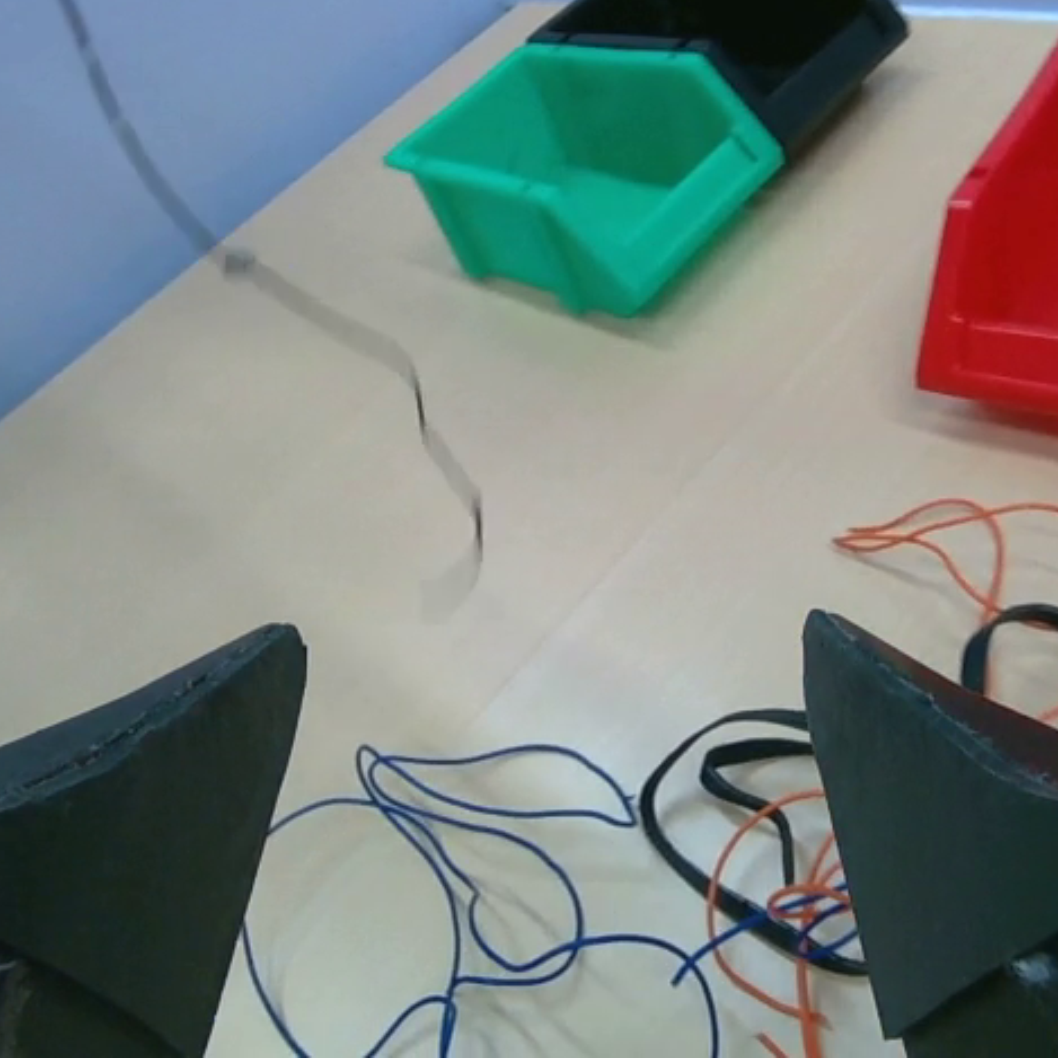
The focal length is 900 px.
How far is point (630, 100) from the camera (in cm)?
48.7
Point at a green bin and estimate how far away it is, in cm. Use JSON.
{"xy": [585, 168], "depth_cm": 56.0}
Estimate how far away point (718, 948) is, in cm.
26.3
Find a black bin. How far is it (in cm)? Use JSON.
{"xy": [795, 41], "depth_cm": 53.3}
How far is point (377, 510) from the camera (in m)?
0.436
